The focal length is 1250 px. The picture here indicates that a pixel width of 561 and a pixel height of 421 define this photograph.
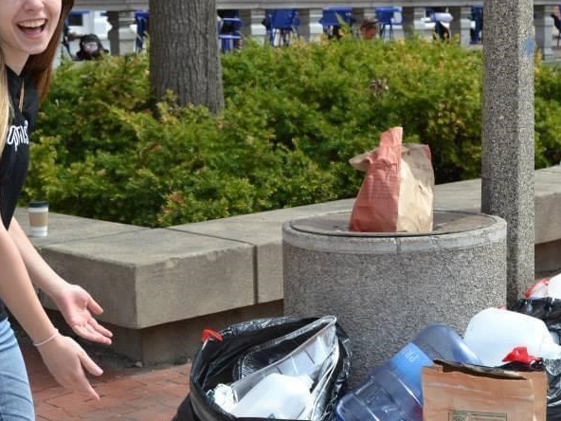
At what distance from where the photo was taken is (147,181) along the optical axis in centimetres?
716

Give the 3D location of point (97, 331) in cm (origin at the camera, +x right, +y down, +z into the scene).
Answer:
(-43, 28, 297)

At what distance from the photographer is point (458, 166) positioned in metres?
8.46

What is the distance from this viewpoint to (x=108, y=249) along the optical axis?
5.80 metres

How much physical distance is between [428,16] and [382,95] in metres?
10.7

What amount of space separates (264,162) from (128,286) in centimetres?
225

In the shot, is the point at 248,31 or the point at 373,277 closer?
the point at 373,277

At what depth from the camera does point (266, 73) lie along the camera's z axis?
30.8 feet

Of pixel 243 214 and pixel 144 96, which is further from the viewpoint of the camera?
pixel 144 96

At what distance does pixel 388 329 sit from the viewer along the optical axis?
4.38m

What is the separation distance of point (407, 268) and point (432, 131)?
4144mm

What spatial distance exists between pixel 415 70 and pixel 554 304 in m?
4.50

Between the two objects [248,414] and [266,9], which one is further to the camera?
[266,9]

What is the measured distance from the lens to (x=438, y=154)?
858cm

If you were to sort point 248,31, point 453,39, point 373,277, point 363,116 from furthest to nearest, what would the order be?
point 248,31 > point 453,39 > point 363,116 > point 373,277

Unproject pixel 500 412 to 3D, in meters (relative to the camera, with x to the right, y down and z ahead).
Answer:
(0.60, 0.55, 3.40)

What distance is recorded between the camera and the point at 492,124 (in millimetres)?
5034

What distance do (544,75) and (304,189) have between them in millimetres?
3437

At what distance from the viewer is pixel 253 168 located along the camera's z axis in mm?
7499

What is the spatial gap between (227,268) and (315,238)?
1.36 metres

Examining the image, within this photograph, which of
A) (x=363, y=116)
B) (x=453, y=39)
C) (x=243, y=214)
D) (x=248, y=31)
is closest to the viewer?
(x=243, y=214)

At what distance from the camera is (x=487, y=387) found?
3.41 metres

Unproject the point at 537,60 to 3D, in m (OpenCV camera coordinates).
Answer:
(2.20, -1.28, 10.61)
